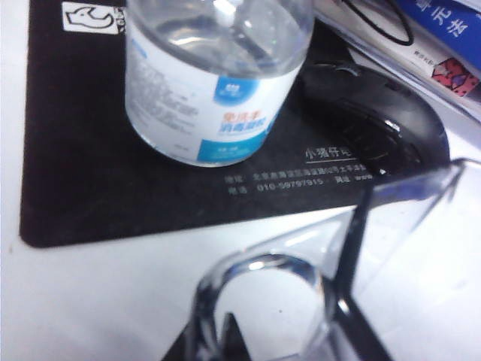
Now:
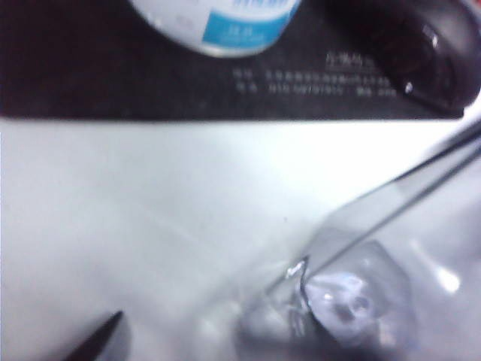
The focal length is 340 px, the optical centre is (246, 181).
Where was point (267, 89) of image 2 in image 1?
[256, 189]
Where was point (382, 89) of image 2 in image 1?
[358, 175]
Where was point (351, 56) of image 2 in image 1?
[327, 149]
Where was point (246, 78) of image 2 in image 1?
[236, 183]
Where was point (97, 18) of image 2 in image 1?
[110, 150]
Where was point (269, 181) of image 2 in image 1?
[263, 275]
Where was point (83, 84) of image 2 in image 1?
[100, 209]
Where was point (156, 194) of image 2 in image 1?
[163, 300]
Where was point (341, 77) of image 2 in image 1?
[320, 170]
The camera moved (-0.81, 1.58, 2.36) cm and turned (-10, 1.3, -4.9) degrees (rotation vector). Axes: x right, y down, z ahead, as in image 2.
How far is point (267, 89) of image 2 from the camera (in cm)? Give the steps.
Match in image 1: (256, 189)
Lens distortion: small
With the camera's turn undone = (256, 189) rotated by (10, -1.3, 4.9) degrees = (250, 130)
Shift in y = 130 − 89 = 41 px
Pixels from centre = 130 − 181 = -51 px
Depth = (focal length × move down − pixels from centre × move ahead) / shift = (340 × 1.58 − (-51) × 2.36) / 41 = (537.2 − (-120.36)) / 41 = 657.56 / 41 = 16.0 cm
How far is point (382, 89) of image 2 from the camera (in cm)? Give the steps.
Match in image 1: (358, 175)
Lens distortion: small
With the camera's turn undone = (358, 175) rotated by (10, -1.3, 4.9) degrees = (354, 125)
Shift in y = 125 − 89 = 36 px
Pixels from centre = 125 − 181 = -56 px
Depth = (focal length × move down − pixels from centre × move ahead) / shift = (340 × 1.58 − (-56) × 2.36) / 36 = (537.2 − (-132.16)) / 36 = 669.36 / 36 = 18.6 cm
